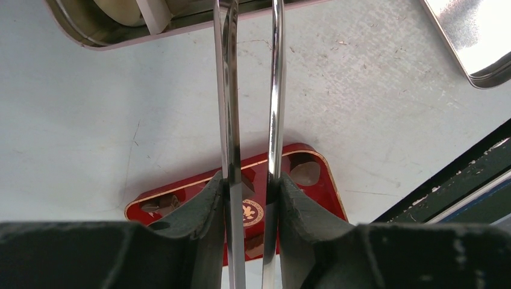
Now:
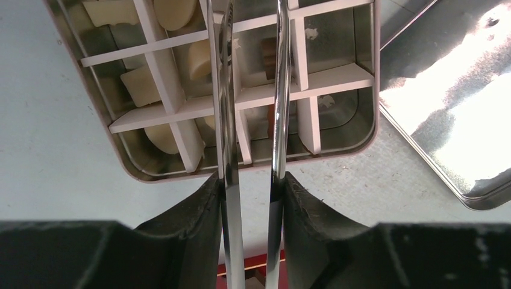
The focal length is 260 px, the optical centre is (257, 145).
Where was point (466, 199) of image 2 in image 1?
[472, 79]
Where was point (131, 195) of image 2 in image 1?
[89, 94]
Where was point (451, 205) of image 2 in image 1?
[453, 86]
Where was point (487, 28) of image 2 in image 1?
out of view
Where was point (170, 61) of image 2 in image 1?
out of view
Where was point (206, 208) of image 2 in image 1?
on the gripper
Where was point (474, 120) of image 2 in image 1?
out of view
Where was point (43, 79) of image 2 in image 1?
out of view
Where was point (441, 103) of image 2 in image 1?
out of view
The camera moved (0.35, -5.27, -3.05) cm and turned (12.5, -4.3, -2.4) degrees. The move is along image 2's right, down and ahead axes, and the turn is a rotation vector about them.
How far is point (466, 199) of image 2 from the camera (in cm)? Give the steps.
Match in image 1: (472, 79)
Lens distortion: small
Without the rotation = (472, 79) rotated by (-12.5, 4.3, 2.4) degrees = (502, 144)
Shift in y = 144 - 199 = -55 px
Pixels from centre = 144 - 145 = -1 px
Depth = (focal length · move down - pixels from centre · move ahead) / shift = (260 · (-5.27) - (-1) · (-3.05)) / (-55) = (-1370.2 - 3.05) / (-55) = -1373.25 / (-55) = 25.0 cm
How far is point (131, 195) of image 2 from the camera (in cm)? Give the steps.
Match in image 1: (89, 94)
Lens distortion: small
Without the rotation = (89, 94) rotated by (-12.5, 4.3, 2.4) degrees = (119, 146)
Shift in y = 146 - 195 = -49 px
Pixels from centre = 146 - 145 = 1 px
Depth = (focal length · move down - pixels from centre · move ahead) / shift = (260 · (-5.27) - 1 · (-3.05)) / (-49) = (-1370.2 - (-3.05)) / (-49) = -1367.15 / (-49) = 27.9 cm
